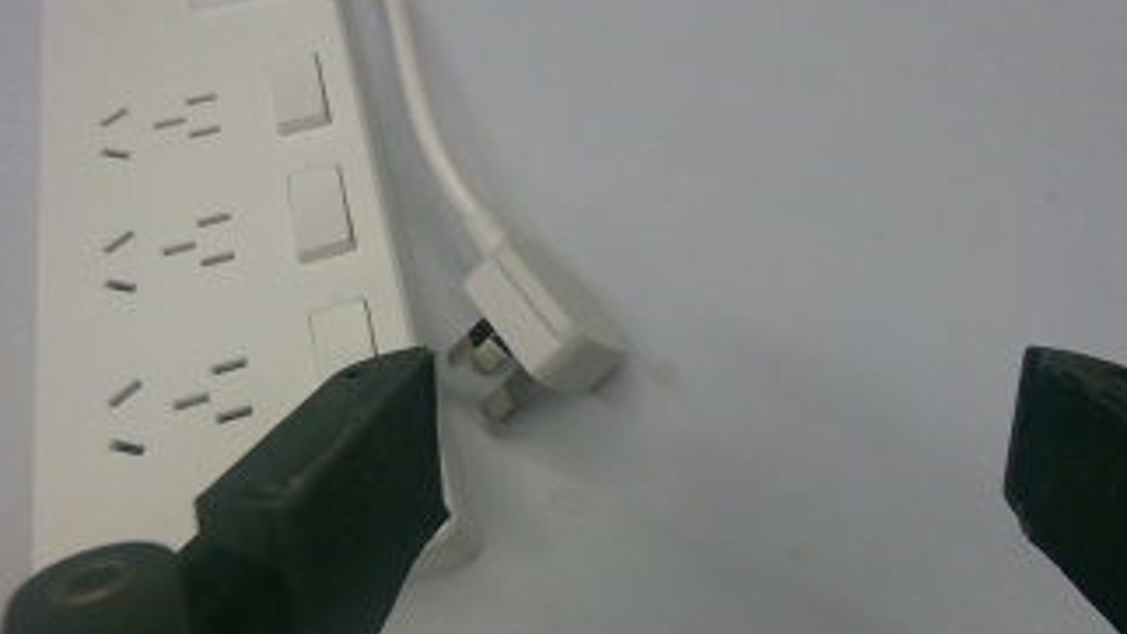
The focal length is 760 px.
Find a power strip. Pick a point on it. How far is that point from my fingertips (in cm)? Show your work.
Where the fingertips would meet: pixel (713, 386), depth ≈ 11.2 cm
Power strip: pixel (218, 267), depth ≈ 19.0 cm
Ahead = object depth − fingertip depth = 19.0 − 11.2 = 7.8 cm
Right of the fingertips ≈ -11.8 cm
Down from the fingertips ≈ -2.5 cm
Straight-line distance = √(ahead² + right² + down²) = √(7.8² + (-11.8)² + (-2.5)²) = 14.4 cm
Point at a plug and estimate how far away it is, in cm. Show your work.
Position in the image: (544, 331)
Edges: (467, 284), (574, 390)
Size in pixels = √((574 − 467)² + (390 − 284)²) = 151 px
True size ≈ 3.6 cm
Depth = focal length × true size ÷ size in pixels = 760 × 3.6 ÷ 151 = 18.1 cm
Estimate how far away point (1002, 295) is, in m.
0.220
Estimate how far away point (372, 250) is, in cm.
19.3
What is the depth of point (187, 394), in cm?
17.4
